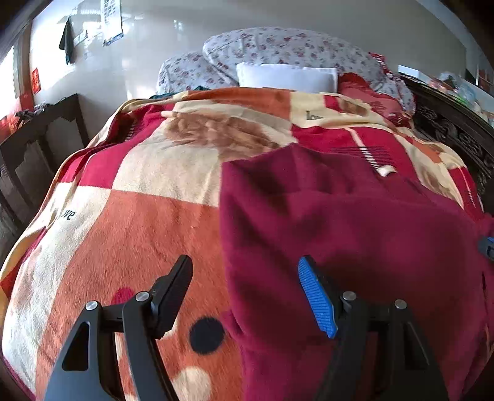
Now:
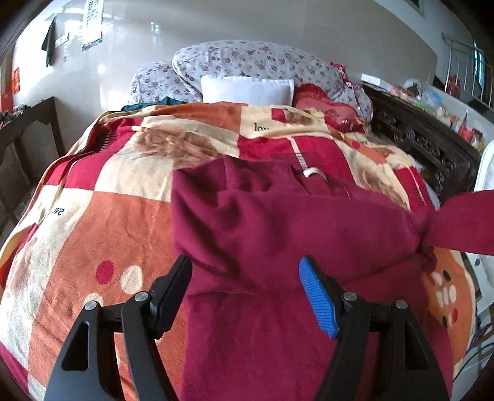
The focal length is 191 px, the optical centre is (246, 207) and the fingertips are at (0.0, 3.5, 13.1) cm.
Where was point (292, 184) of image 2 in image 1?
[375, 186]
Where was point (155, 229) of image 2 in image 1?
[195, 245]
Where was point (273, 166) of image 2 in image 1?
[349, 161]
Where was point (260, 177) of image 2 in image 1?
[340, 175]
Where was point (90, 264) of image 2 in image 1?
[104, 290]
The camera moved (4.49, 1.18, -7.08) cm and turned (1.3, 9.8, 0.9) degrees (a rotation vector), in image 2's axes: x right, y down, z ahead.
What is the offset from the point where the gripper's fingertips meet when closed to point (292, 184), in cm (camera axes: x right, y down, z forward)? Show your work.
Match in image 1: (375, 186)
Lens distortion: too large to triangulate
Estimated depth ≈ 26.9 cm
Right of the camera ≈ 6.7 cm
Down from the camera ≈ -3.3 cm
Offset = (right, down, depth) − fingertips = (6.7, -3.3, 26.9) − (0.0, 3.5, 13.1) = (6.7, -6.8, 13.8) cm
Between the fingers? no
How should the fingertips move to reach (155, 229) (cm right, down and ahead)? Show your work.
Match in image 1: (195, 245)
Lens distortion: small
Without the rotation = (195, 245) rotated by (-1.3, -9.8, -0.9) degrees = (158, 253)
Shift in y = 253 − 229 = 24 px
Pixels from centre = 253 − 207 = 46 px
Depth = (focal length × move down − pixels from centre × move ahead) ÷ shift = (191 × 1.18 − 46 × (-7.08)) ÷ 24 = (225.38 − (-325.68)) ÷ 24 = 551.06 ÷ 24 = 23.0 cm
Right of the camera ≈ -11.9 cm
Down from the camera ≈ 2.8 cm
Offset = (right, down, depth) − fingertips = (-11.9, 2.8, 23.0) − (0.0, 3.5, 13.1) = (-11.9, -0.7, 9.9) cm
Between the fingers? no
